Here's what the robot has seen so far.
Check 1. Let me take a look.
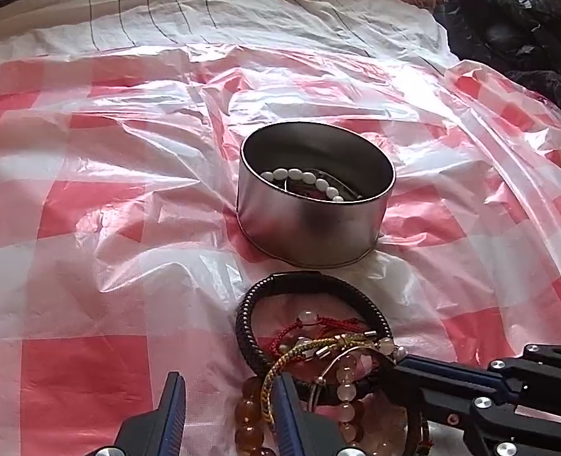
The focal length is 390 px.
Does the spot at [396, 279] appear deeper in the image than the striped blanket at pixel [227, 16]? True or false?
false
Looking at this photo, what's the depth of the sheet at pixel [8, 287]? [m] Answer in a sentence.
Its depth is about 0.145 meters.
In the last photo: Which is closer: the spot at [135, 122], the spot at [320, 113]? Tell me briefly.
The spot at [135, 122], it seems.
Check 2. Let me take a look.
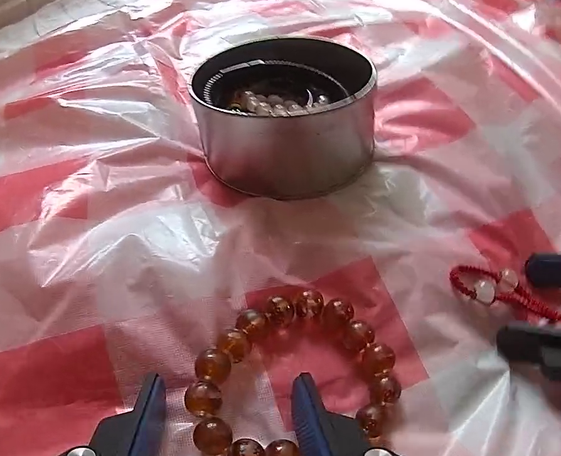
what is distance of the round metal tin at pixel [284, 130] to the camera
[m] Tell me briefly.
0.165 meters.
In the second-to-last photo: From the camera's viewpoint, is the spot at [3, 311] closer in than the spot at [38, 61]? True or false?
true
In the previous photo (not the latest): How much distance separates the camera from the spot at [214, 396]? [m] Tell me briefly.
About 0.146 meters.
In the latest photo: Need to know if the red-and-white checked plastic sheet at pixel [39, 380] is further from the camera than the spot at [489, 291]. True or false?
false
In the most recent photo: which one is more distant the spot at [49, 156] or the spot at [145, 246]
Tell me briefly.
The spot at [49, 156].
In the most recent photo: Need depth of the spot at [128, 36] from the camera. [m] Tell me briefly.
0.330 meters from the camera.
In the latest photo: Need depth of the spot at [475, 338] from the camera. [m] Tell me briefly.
0.133 meters or so.
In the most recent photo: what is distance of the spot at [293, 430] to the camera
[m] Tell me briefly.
Somewhere near 0.112 meters.
